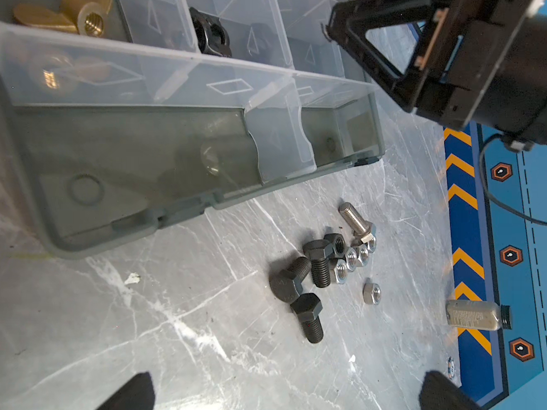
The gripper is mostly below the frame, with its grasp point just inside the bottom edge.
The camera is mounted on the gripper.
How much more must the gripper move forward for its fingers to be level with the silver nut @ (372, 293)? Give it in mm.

The silver nut @ (372, 293): 207 mm.

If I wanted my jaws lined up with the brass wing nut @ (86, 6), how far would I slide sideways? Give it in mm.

Roughly 95 mm left.

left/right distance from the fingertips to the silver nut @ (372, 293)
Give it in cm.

About 10 cm right.

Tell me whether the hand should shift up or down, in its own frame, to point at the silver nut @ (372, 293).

It's down.

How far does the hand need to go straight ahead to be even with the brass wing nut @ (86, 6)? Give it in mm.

The brass wing nut @ (86, 6): 104 mm.

